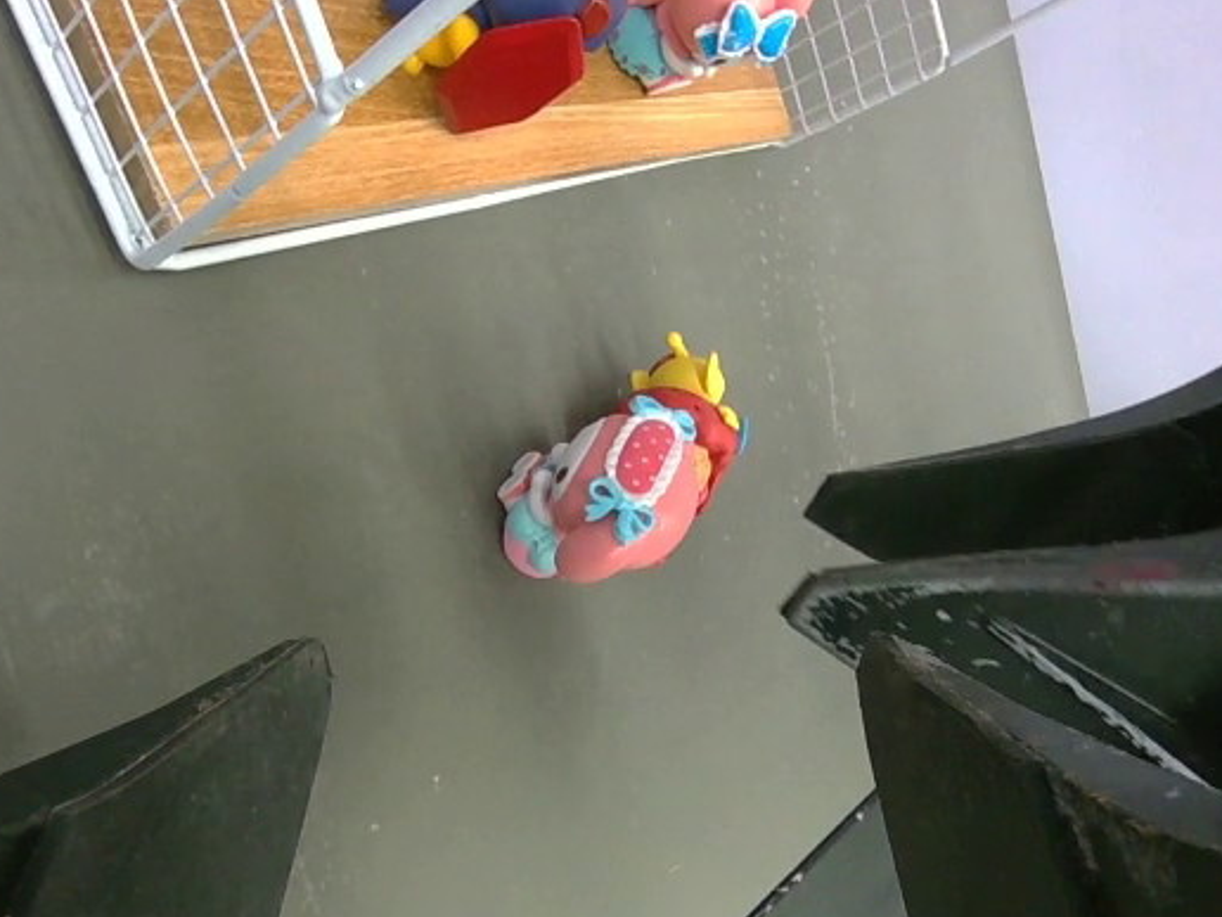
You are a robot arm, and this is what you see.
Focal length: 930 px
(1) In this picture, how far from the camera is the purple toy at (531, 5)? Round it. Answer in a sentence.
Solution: Measured from the camera, the purple toy at (531, 5) is 8 inches away.
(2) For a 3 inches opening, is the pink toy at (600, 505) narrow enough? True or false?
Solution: true
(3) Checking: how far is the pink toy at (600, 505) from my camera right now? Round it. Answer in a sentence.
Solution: The image puts the pink toy at (600, 505) at a depth of 9 inches.
